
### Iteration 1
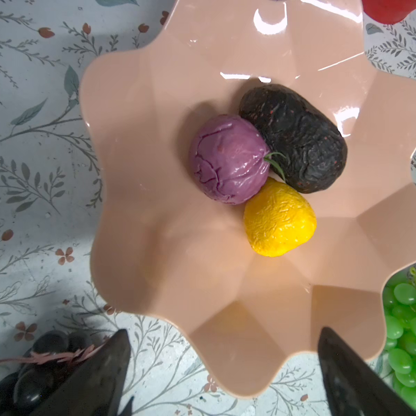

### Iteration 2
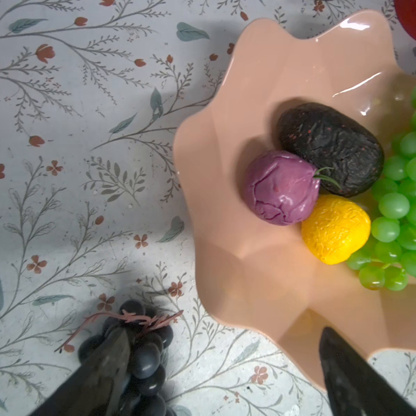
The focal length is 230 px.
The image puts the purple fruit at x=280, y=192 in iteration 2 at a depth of 16.4 centimeters.
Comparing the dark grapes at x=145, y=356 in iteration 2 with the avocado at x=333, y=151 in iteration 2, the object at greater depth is the avocado.
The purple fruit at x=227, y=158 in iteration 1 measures 5.1 centimeters across.
